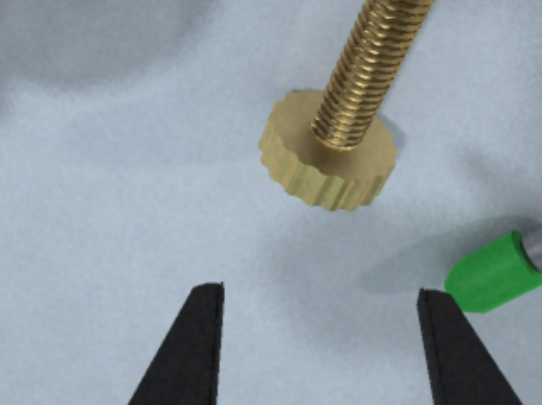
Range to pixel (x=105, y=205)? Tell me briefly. In this image, the depth of pixel (x=105, y=205) is roughly 267mm.
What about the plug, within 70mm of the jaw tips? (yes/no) no
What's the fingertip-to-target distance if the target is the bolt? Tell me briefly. Measured at the fingertips, my distance to the bolt is 79mm.
